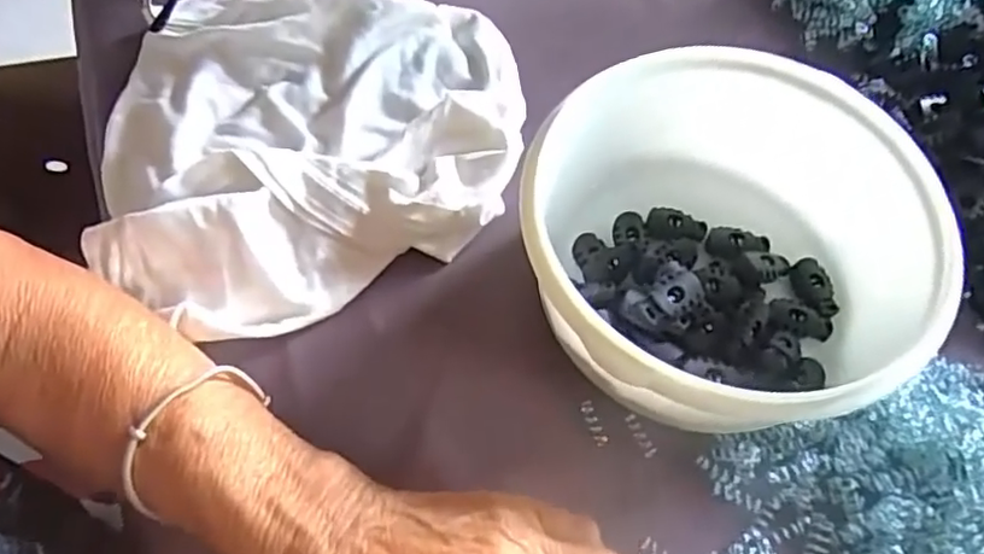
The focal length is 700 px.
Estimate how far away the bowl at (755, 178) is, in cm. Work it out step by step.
Endpoints: (524, 239), (962, 239)
True size ≈ 18.7 cm
Apparent size = 962 − 524 = 438 px
Depth = focal length × true size ÷ apparent size = 700 × 18.7 ÷ 438 = 29.9 cm
